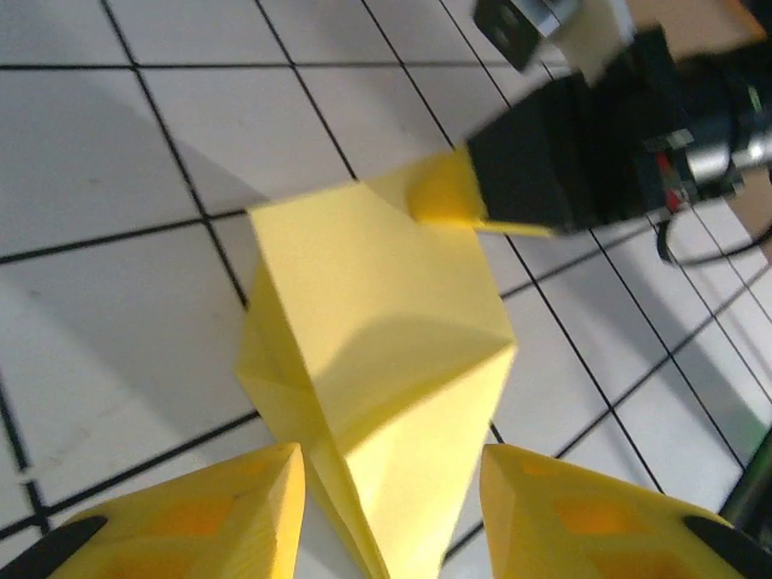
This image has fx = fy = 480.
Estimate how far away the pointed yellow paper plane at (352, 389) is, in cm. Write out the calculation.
True size ≈ 12.0 cm
Endpoints: (262, 415), (514, 345)
Size in pixels = √((514 − 262)² + (415 − 345)²) = 262 px
Depth = focal length × true size / size in pixels = 480 × 12.0 / 262 = 22.0 cm
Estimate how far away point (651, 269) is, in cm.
42.2
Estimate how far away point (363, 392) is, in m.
0.198
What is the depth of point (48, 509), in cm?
16.6
